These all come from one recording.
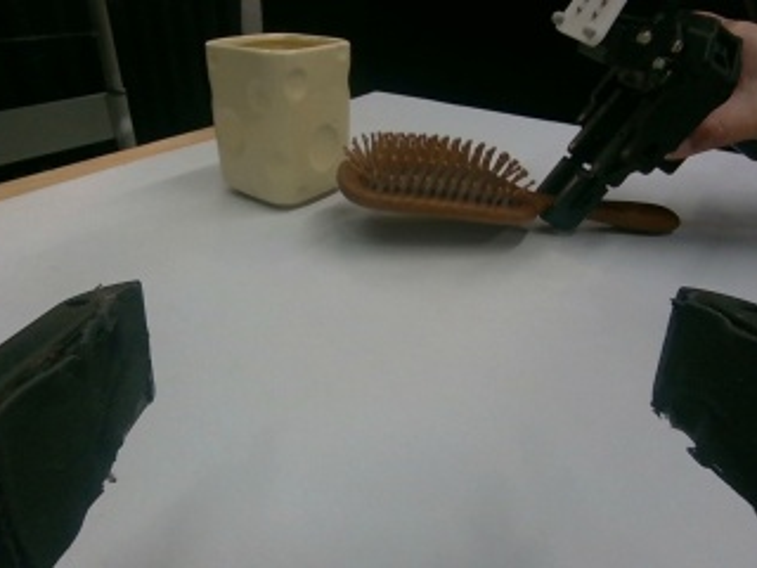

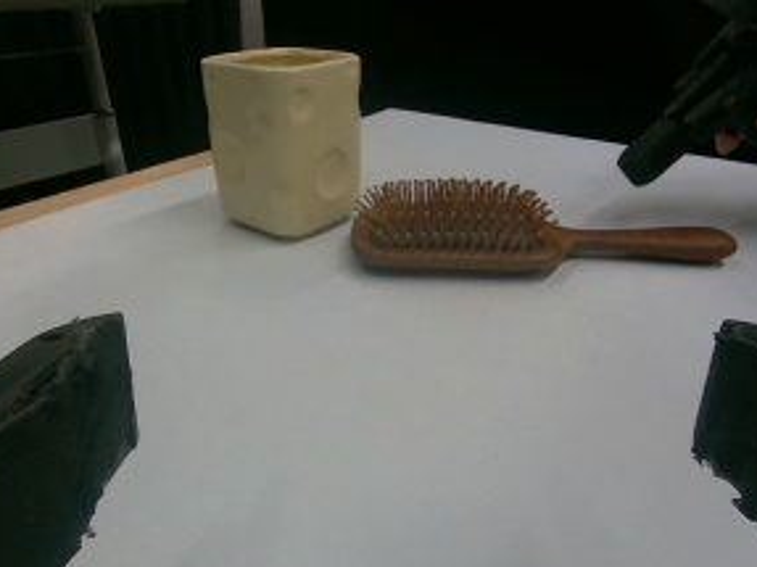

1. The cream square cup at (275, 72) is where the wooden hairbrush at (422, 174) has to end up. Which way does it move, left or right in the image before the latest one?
left
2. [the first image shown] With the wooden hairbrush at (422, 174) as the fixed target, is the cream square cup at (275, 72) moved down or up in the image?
down
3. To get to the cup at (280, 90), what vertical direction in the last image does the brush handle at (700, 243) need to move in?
up
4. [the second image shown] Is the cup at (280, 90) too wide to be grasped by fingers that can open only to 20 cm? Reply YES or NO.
NO
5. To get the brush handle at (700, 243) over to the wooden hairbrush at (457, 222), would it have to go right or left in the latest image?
left
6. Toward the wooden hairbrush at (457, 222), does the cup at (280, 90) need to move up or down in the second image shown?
down
